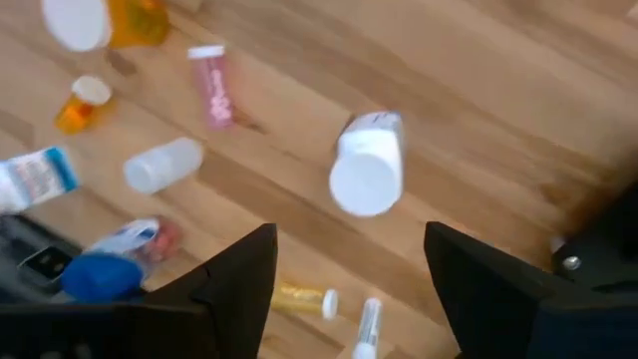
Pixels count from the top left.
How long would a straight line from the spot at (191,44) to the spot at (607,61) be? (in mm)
290mm.
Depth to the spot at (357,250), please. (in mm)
295mm.
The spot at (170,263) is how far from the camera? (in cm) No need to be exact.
36cm.
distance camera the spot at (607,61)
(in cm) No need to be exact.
20cm.
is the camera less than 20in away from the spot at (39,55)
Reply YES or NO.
YES.
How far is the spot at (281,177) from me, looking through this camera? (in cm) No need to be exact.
28cm.
